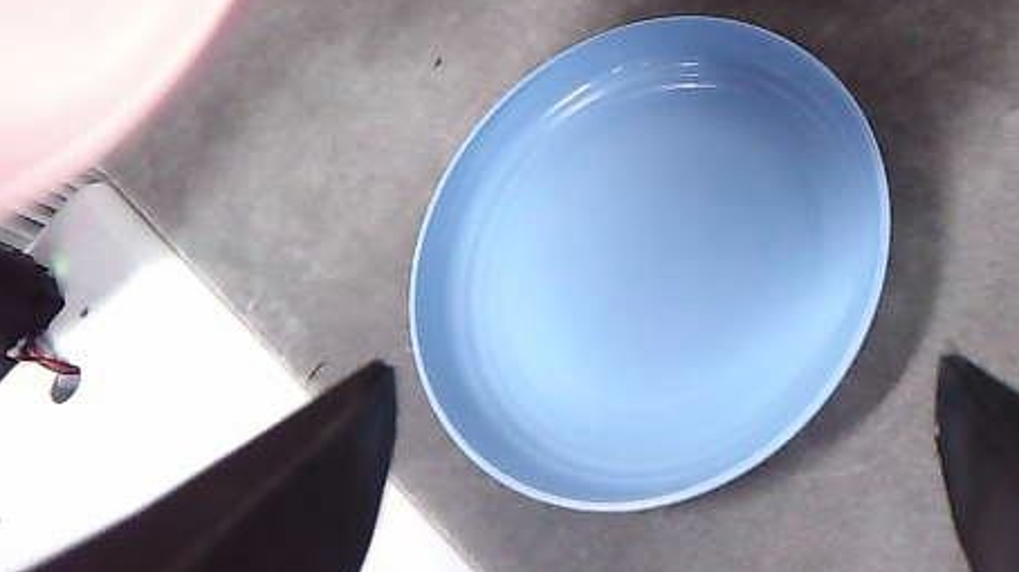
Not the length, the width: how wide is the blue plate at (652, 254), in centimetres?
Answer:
19.5cm
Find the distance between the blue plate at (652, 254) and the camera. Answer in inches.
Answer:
15.7in
